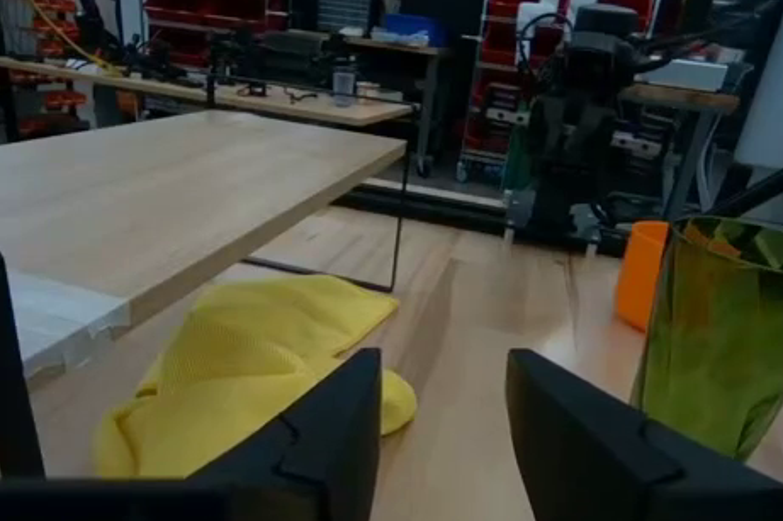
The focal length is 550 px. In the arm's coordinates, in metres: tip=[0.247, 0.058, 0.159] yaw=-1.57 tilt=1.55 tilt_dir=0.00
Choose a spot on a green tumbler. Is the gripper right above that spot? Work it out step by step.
Green tumbler: at (758, 285)
Spot straight below the gripper: below the image
Gap right in the image ≈ 0.160 m
Gap up in the image ≈ 0.147 m
Image right, in the arm's axes = (cos(yaw), sin(yaw)) = (cos(-1.57), sin(-1.57)) = (0.001, -1.000)
Image up, in the arm's axes = (-sin(yaw), cos(yaw)) = (1.000, 0.001)
Move = gap right · image right + gap up · image up = 0.160 · (0.001, -1.000) + 0.147 · (1.000, 0.001) = (0.147, -0.160) m
Target = tip + move = (0.247, 0.058) + (0.147, -0.160) = (0.394, -0.102) m
Distance to move = √(0.147² + (-0.160)²) = 0.217 m
Lined up (within 0.02 m)? 0.217 ≥ 0.02, so no
